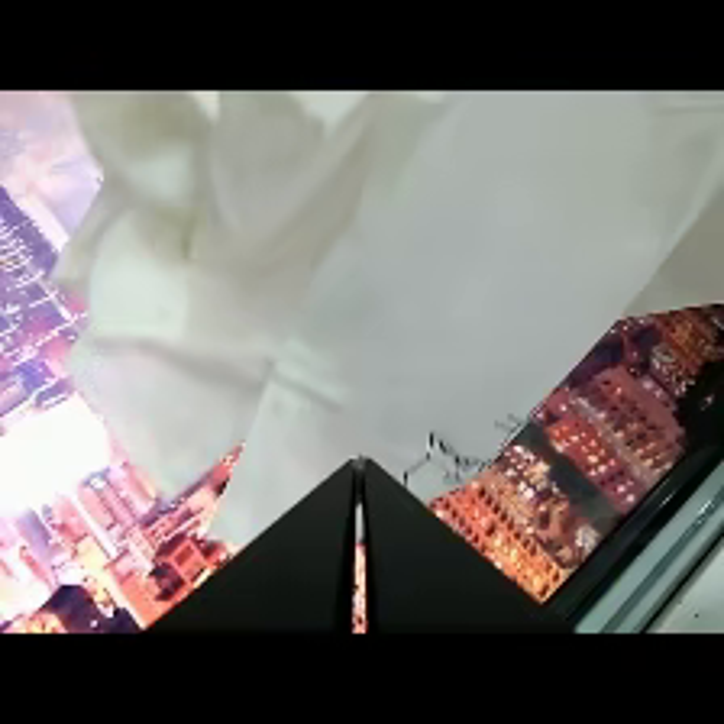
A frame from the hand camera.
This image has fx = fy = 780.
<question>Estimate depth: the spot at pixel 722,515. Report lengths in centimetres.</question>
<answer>about 60.7 cm</answer>
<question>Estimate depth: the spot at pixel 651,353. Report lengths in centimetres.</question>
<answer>about 66.4 cm</answer>
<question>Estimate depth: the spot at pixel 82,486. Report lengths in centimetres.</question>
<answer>about 51.2 cm</answer>
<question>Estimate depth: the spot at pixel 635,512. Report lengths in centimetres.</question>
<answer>about 59.2 cm</answer>
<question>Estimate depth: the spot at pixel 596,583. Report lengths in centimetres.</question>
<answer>about 56.1 cm</answer>
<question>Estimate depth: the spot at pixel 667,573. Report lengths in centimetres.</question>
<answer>about 57.5 cm</answer>
